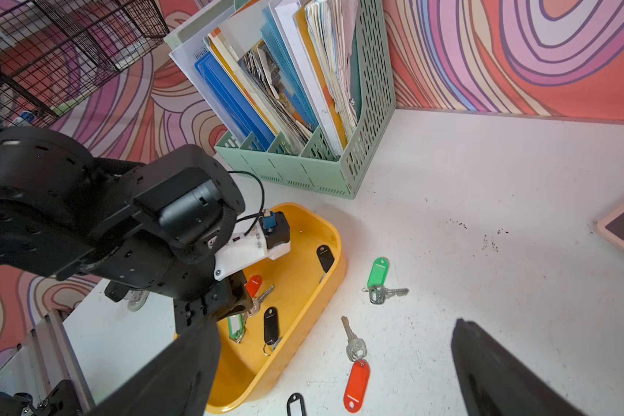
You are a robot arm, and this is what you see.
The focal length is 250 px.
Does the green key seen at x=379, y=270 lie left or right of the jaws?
right
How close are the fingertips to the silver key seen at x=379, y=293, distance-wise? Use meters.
0.264 meters
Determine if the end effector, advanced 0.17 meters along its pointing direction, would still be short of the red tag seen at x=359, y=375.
no
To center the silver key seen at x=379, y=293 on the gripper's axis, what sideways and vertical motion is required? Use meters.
0.053 meters right, 0.178 meters down
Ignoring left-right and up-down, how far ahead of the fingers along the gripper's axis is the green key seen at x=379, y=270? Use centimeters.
21.4 centimeters
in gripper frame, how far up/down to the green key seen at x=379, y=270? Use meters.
0.163 meters down
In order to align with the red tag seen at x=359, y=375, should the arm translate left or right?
right
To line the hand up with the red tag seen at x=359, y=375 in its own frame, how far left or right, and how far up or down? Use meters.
0.023 meters right, 0.224 meters down
